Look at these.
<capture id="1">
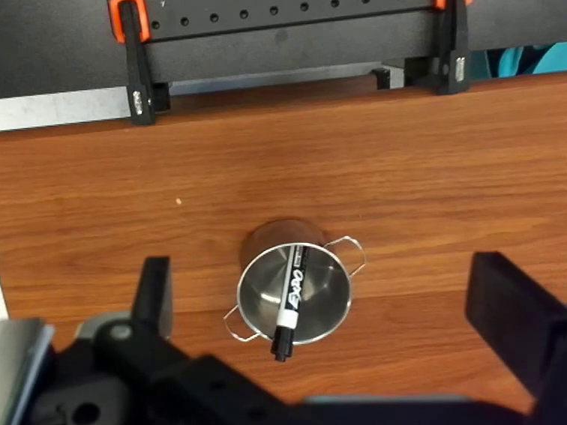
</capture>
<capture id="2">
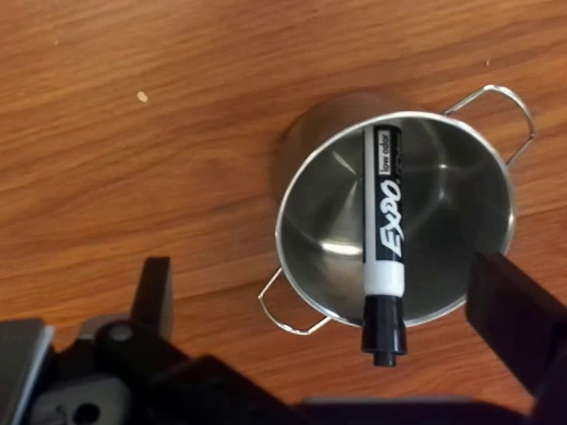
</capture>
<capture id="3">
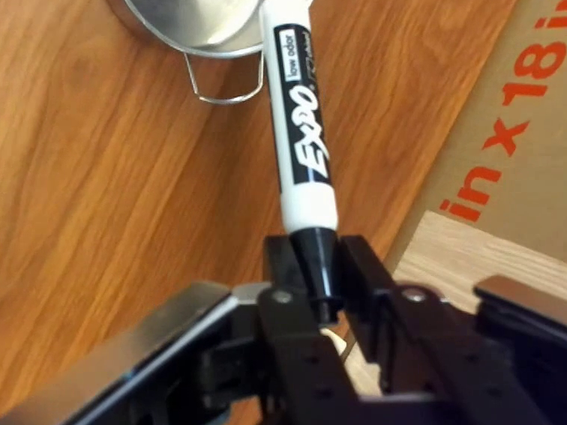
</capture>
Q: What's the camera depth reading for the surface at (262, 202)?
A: 0.321 m.
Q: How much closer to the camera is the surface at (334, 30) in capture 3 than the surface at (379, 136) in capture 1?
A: 0.180 m.
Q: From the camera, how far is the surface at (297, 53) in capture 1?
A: 0.474 m.
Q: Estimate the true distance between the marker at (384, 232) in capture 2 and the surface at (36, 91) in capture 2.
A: 0.180 m.
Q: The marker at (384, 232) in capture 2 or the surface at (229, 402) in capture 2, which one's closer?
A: The surface at (229, 402) in capture 2.
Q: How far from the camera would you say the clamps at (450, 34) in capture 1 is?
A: 0.454 m.
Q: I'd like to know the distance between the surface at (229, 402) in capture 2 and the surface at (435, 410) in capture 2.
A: 0.034 m.
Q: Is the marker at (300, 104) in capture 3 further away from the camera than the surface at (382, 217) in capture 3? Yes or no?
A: No.
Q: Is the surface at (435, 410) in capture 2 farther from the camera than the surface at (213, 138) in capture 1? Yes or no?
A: No.
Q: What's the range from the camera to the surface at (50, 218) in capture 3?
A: 0.281 m.
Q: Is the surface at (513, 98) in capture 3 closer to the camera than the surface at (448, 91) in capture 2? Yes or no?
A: No.
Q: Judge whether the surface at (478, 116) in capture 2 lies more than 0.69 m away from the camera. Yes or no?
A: No.
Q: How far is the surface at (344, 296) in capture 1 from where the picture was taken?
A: 0.467 m.
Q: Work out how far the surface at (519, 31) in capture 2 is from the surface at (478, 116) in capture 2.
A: 0.042 m.
